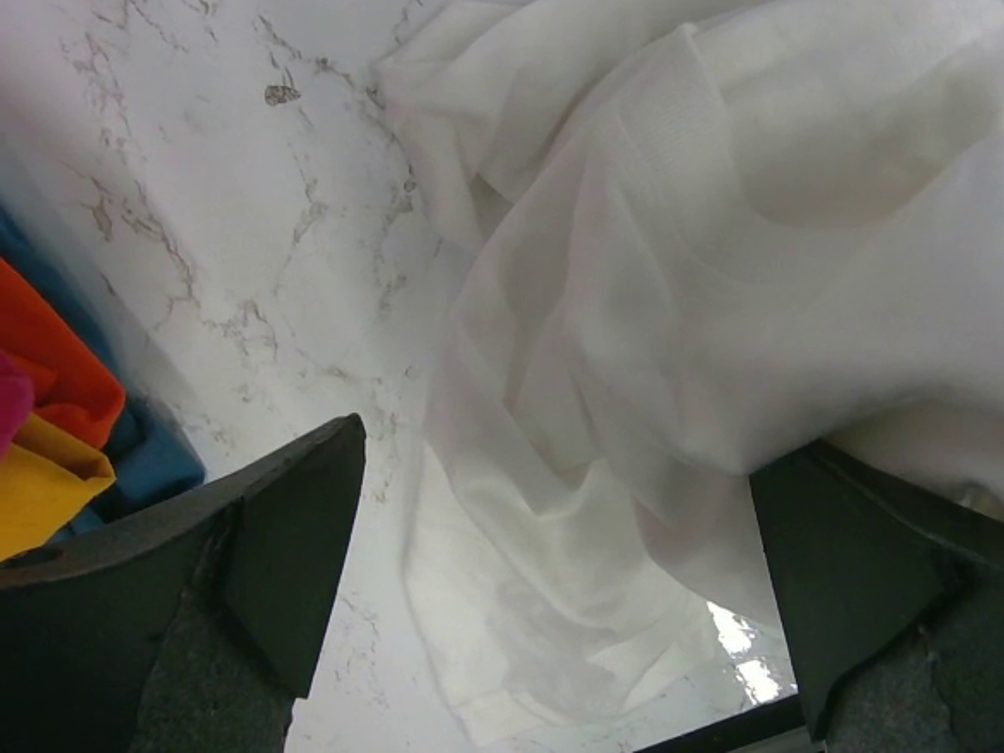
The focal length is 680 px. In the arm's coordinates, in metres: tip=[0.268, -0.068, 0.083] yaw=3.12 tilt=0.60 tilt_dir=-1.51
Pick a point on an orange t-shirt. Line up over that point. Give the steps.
Orange t-shirt: at (78, 396)
Going straight down, the gripper lands at: (567, 337)
Gap right in the picture ≈ -0.146 m
Gap up in the picture ≈ -0.010 m
Picture right, in the arm's axes = (cos(yaw), sin(yaw)) = (cos(3.12), sin(3.12)) = (-1.000, 0.022)
Picture up, in the arm's axes = (-sin(yaw), cos(yaw)) = (-0.022, -1.000)
Move = gap right × picture right + gap up × picture up = -0.146 × (-1.000, 0.022) + (-0.010) × (-0.022, -1.000) = (0.146, 0.007) m
Goal = tip + move = (0.268, -0.068) + (0.146, 0.007) = (0.414, -0.061) m
Distance to move = √(0.146² + 0.007²) = 0.146 m
Lined up before the move (within 0.02 m)? 0.146 ≥ 0.02, so no
